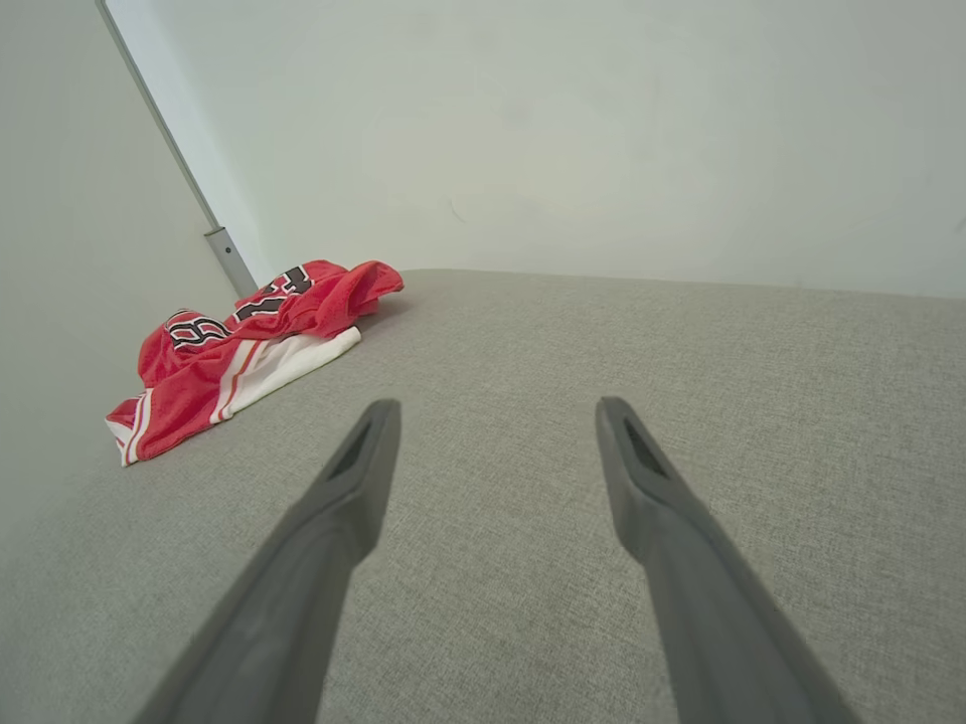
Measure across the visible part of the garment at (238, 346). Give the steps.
Real size: about 27.0 cm
Edges: (107, 416), (391, 267)
Size in pixels = sqrt((391 - 107)^2 + (416 - 267)^2) = 321 px
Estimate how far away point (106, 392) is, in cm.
88.4
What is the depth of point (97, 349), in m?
0.86
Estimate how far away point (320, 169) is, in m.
0.81
